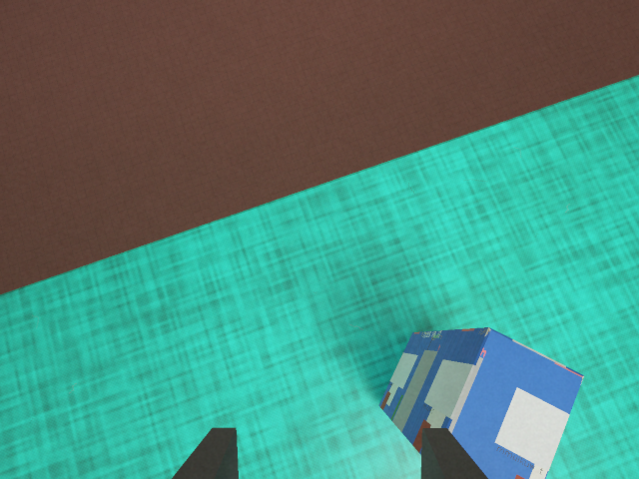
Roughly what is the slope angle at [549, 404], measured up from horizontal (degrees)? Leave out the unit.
0
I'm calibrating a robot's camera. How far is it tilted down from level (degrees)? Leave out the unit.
77
